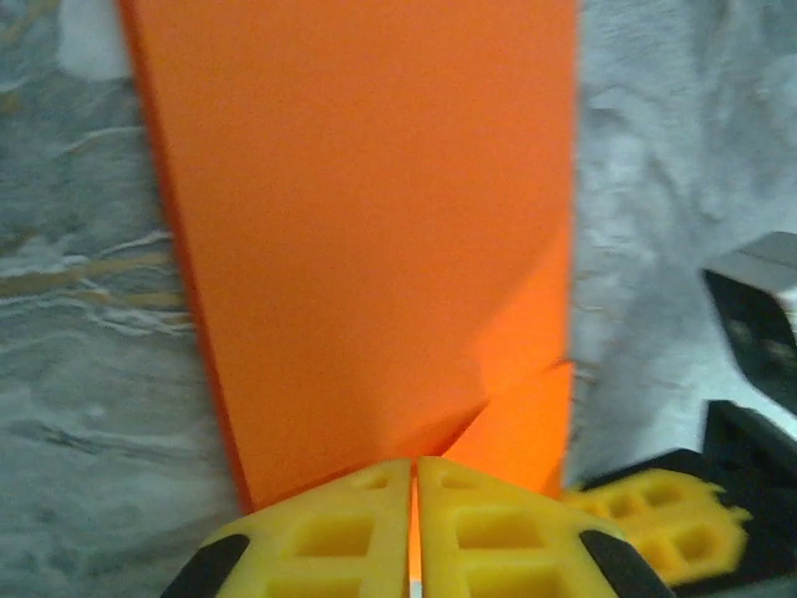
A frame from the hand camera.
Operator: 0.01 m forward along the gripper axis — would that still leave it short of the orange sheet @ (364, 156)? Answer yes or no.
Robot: yes
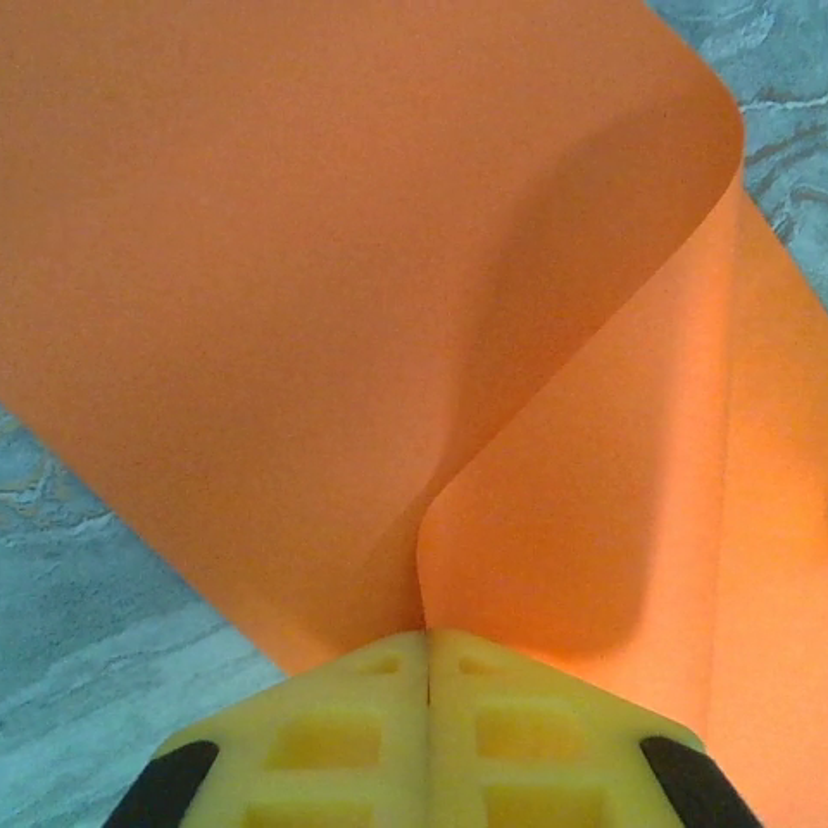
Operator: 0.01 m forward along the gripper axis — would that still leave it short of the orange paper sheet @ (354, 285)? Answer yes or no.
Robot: yes
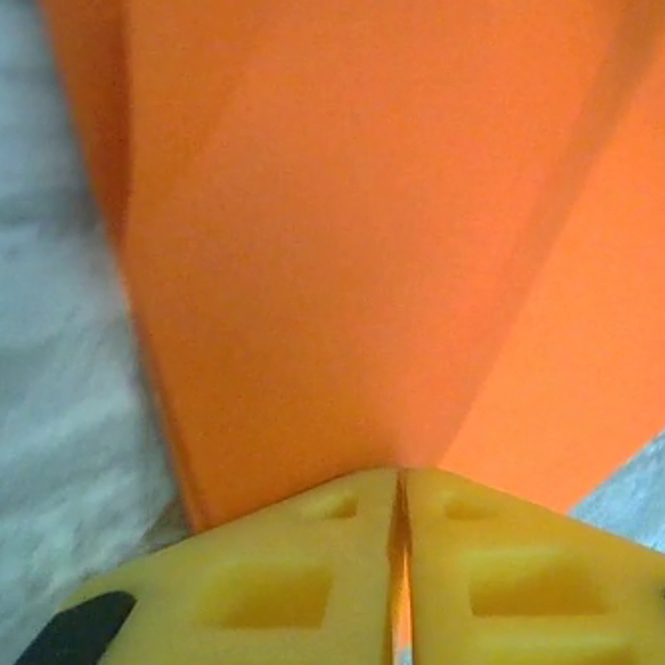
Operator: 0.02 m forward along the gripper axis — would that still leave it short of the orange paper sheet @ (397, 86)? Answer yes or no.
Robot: no
